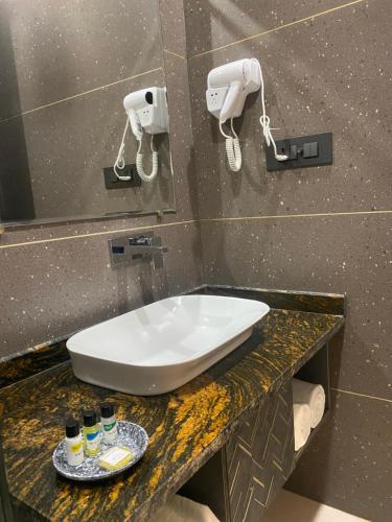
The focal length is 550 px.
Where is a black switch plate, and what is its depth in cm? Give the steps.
Pixel: (301, 149)
Edge pixels: (267, 160), (331, 145)
Size in the image = √((331 - 267)² + (160 - 145)²) = 66 px
Actual size ≈ 18.8 cm
Distance from the camera = focal length × actual size / size in the image = 550 × 18.8 / 66 = 156.7 cm
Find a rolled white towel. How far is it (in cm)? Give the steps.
Pixel: (301, 425)
Edge pixels: (297, 450), (302, 404)
Size in the image = √((302 - 297)² + (450 - 404)²) = 46 px
Actual size ≈ 12.1 cm
Distance from the camera = focal length × actual size / size in the image = 550 × 12.1 / 46 = 144.7 cm
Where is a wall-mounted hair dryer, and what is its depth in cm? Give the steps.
Pixel: (233, 102)
Edge pixels: (231, 62), (237, 171)
Size in the image = √((237 - 231)² + (171 - 62)²) = 109 px
Actual size ≈ 32.5 cm
Distance from the camera = focal length × actual size / size in the image = 550 × 32.5 / 109 = 164.0 cm
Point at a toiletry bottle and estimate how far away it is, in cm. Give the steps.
Pixel: (73, 443)
Edge pixels: (71, 419), (75, 465)
Size in the image = √((75 - 71)² + (465 - 419)²) = 46 px
Actual size ≈ 8.4 cm
Distance from the camera = focal length × actual size / size in the image = 550 × 8.4 / 46 = 100.4 cm
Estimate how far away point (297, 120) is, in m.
1.578
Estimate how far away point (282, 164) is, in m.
1.620
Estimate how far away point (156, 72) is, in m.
1.695
